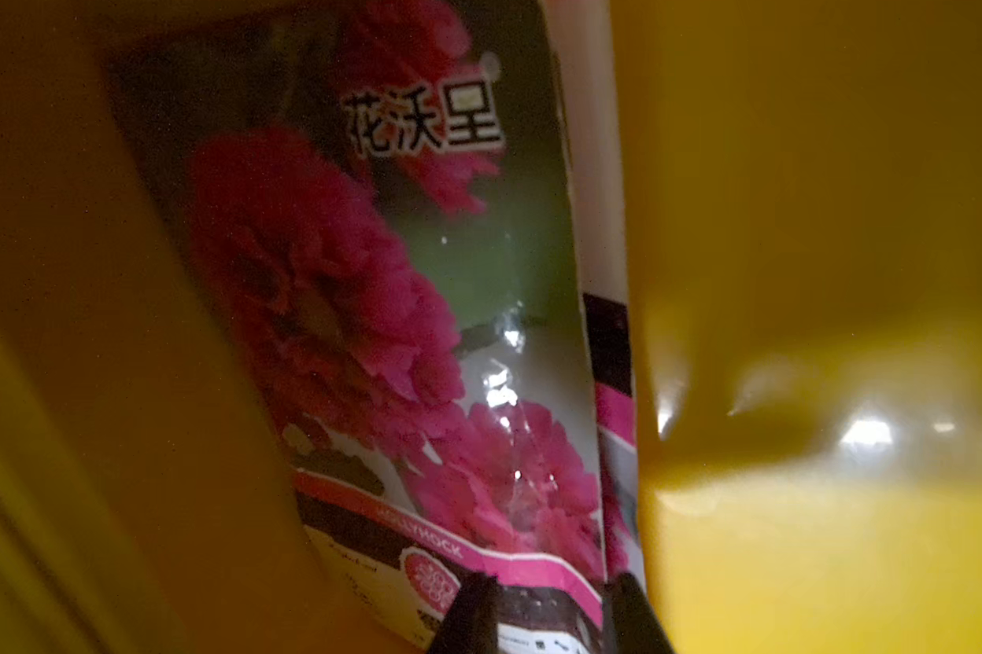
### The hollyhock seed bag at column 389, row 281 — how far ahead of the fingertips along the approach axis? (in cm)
Close to 3.0cm.

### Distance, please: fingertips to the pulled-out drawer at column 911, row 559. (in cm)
6.7cm, roughly.

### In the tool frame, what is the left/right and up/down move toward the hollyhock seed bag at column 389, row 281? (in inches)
The gripper should go 1.1in left and 1.8in up.

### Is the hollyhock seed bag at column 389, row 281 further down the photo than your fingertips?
No.

